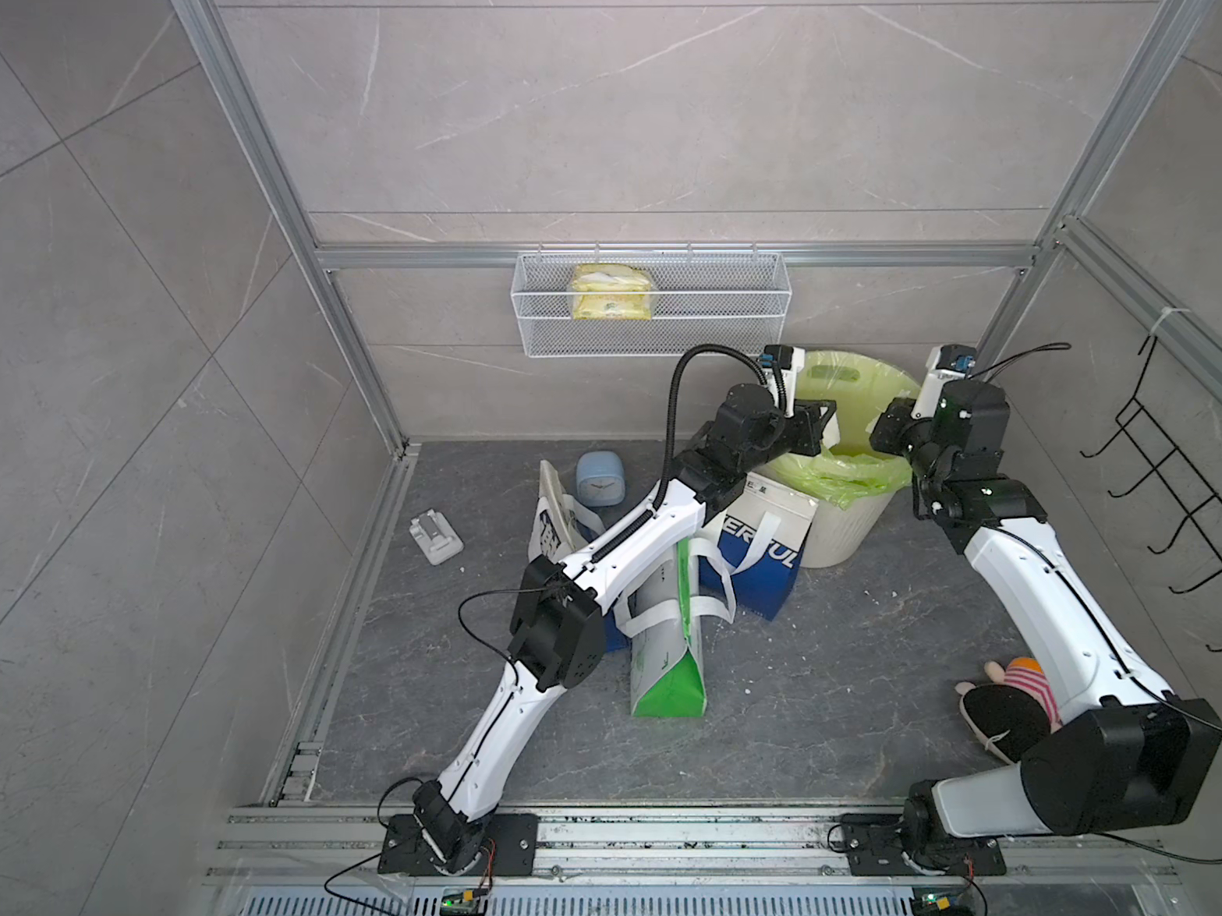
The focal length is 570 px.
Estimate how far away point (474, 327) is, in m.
1.053
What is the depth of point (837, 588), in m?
1.005
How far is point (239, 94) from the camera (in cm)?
75.4
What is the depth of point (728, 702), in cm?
87.9
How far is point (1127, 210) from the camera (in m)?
0.799
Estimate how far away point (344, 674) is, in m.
0.912
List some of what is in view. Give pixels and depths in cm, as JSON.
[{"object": "yellow wipes pack", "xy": [602, 293], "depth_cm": 88.6}, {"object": "small grey white device", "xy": [432, 532], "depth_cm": 106.0}]
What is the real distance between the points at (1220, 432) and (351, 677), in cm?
123.4
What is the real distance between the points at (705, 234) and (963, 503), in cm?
60.2
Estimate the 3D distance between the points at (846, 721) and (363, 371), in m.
1.048
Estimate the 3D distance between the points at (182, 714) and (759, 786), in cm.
75.3
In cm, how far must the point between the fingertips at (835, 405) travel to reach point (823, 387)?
17.5
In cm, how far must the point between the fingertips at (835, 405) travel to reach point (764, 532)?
20.7
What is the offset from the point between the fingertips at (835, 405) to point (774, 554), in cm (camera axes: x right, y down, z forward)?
-7.7, 21.7, 4.2
